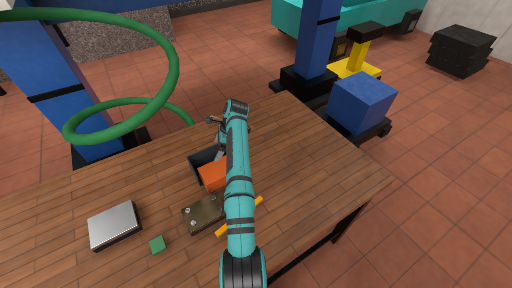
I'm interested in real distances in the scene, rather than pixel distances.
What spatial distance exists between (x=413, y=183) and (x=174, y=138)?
207.0cm

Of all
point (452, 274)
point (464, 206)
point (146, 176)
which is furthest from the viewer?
point (464, 206)

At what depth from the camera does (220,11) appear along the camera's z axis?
502.0cm

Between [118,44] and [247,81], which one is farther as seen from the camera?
[118,44]

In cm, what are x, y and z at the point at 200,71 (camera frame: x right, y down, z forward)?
(-82.2, -107.4, 330.3)

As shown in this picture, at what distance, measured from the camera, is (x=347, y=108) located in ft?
6.931

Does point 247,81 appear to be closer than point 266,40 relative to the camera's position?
Yes

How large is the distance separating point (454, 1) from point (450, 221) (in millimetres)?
3994

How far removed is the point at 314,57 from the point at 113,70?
2.904 metres

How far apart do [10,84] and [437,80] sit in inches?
234.02

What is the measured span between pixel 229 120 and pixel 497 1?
16.171 feet

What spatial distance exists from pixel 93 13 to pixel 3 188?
192.8 centimetres

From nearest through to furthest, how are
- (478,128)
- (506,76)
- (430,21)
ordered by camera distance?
(478,128) → (506,76) → (430,21)

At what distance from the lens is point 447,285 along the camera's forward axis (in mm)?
1489

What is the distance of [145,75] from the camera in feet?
10.592

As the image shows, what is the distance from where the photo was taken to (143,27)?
4.074 feet

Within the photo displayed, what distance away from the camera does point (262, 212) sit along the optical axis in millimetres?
936

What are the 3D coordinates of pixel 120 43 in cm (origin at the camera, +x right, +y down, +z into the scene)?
(-216.0, -160.2, 355.4)

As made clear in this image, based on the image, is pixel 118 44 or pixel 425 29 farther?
pixel 425 29

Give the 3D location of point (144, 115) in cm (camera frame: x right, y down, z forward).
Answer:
(-51.2, -13.1, 102.3)

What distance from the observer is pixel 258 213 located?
0.933m

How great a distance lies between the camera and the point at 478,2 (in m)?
3.501

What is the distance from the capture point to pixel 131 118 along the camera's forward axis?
101.3cm
